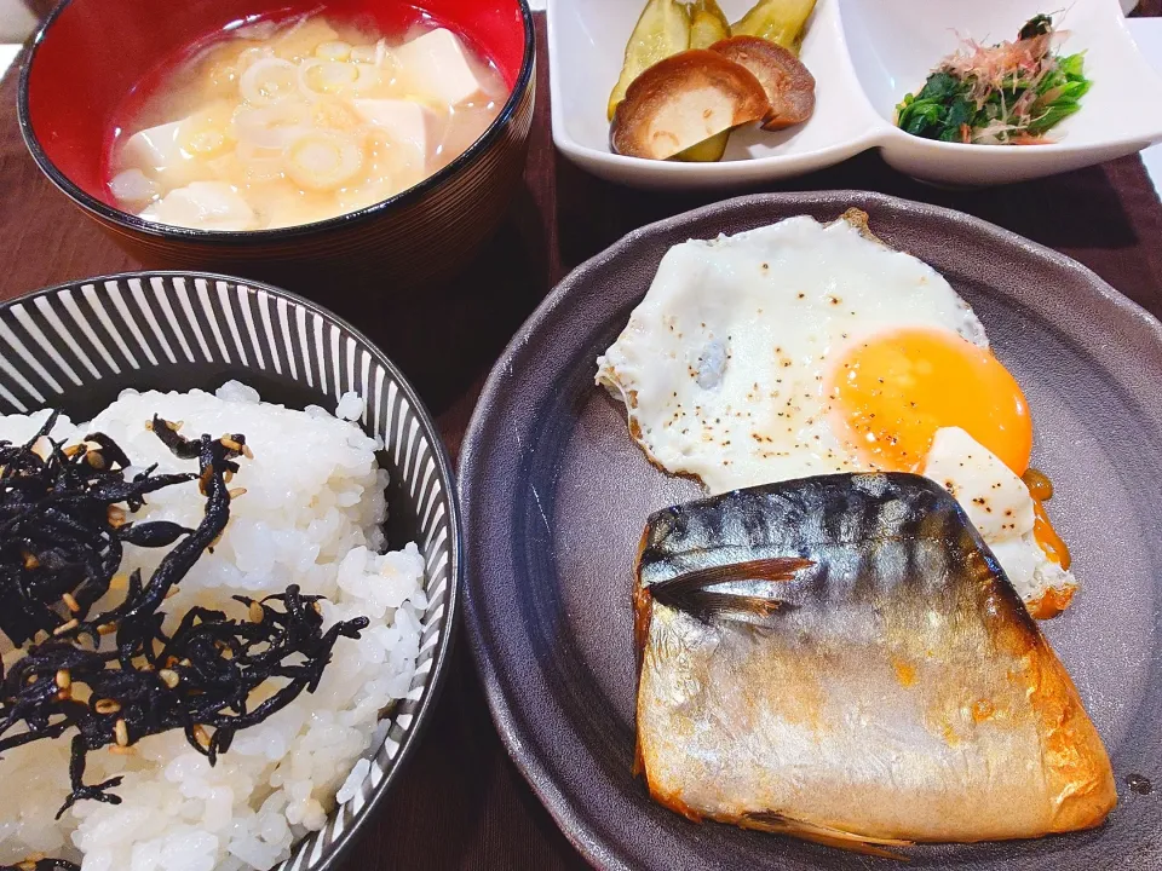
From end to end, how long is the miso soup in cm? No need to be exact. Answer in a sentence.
End to end, the miso soup spans about 10 cm.

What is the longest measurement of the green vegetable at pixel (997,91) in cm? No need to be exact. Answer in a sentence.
A ruler laid along the green vegetable at pixel (997,91) would read about 6 cm.

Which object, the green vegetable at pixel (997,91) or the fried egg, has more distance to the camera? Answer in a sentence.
Of the pair the green vegetable at pixel (997,91) and the fried egg, the one farther out is the green vegetable.

